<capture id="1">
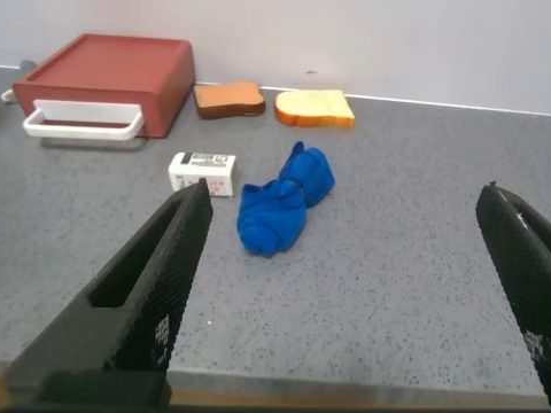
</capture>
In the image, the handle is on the left.
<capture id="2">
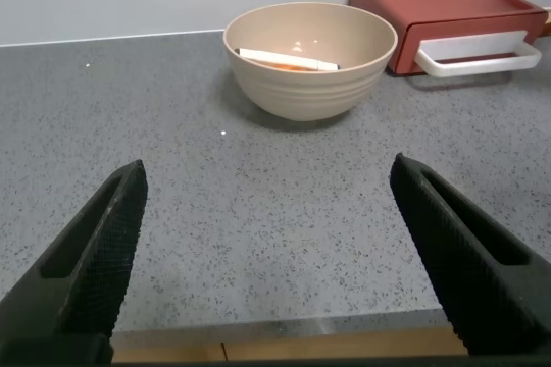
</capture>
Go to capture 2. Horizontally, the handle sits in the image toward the right.
